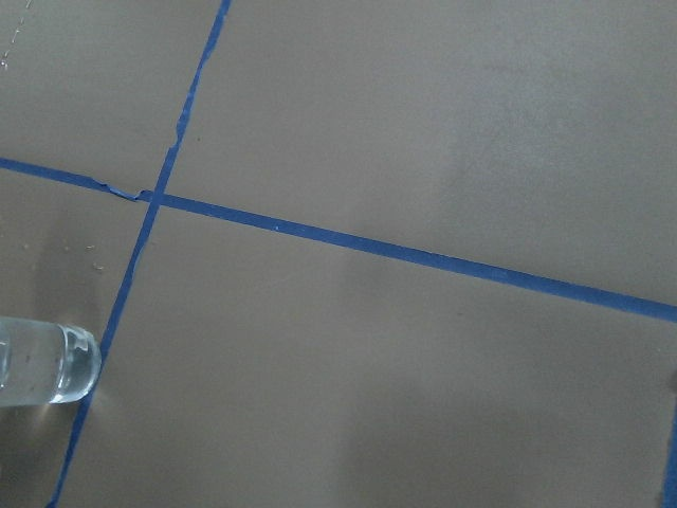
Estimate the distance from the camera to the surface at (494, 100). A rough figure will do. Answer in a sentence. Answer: The surface at (494, 100) sits about 14 in away.
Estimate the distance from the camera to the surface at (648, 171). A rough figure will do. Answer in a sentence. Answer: It's about 13 in away.
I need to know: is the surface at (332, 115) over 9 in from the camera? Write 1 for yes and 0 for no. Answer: 1
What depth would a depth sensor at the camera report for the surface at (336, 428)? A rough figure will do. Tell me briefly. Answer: Estimated at 13 in.
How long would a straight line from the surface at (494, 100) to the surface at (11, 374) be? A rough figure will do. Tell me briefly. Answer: ~15 in
